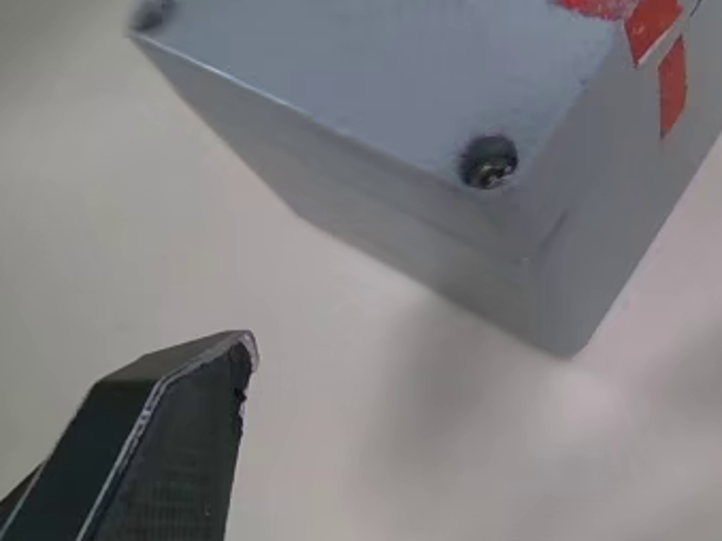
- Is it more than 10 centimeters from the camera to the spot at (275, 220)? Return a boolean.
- True
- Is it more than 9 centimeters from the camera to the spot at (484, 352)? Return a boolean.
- True
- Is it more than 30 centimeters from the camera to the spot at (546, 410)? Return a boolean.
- False
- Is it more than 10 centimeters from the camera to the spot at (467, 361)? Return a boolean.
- True
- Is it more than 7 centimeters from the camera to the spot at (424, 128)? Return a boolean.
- True
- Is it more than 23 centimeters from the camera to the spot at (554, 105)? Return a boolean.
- False
